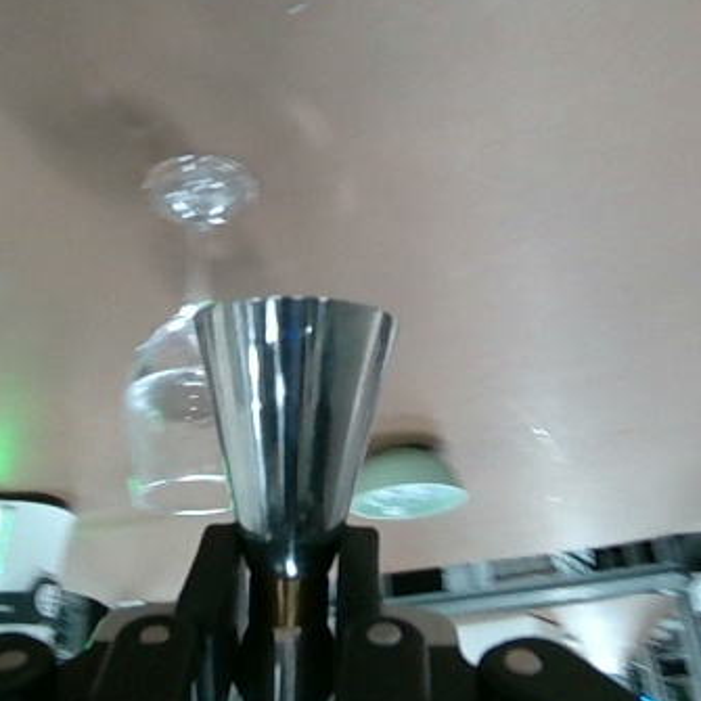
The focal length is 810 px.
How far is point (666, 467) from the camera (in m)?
1.129
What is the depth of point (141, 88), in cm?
43.2
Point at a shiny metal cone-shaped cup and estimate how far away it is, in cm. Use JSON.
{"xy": [294, 363], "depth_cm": 14.5}
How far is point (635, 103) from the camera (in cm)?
47.3
